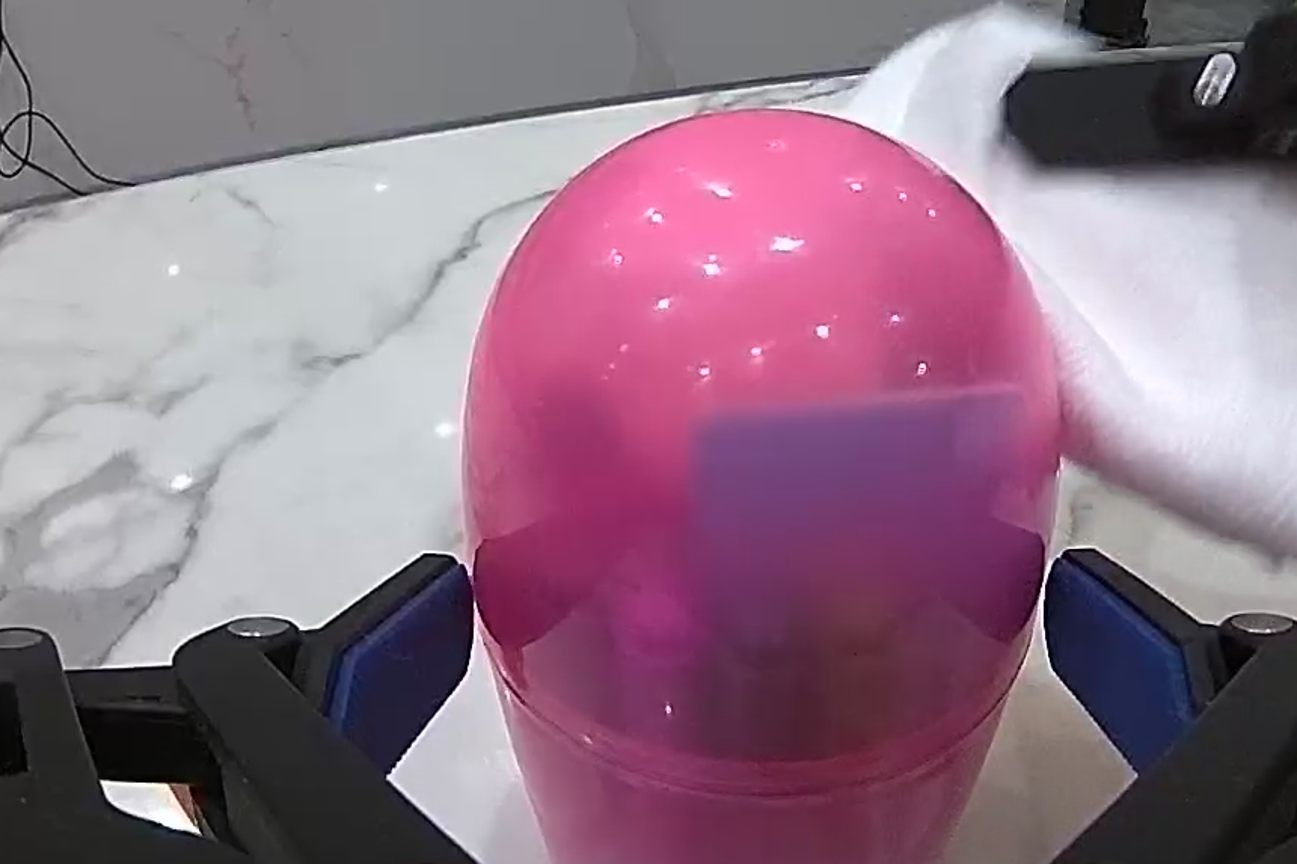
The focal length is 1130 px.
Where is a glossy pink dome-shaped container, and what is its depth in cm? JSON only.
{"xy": [765, 427], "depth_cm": 11.2}
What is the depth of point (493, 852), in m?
0.211
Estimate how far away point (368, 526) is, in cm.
29.1
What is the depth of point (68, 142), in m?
1.265
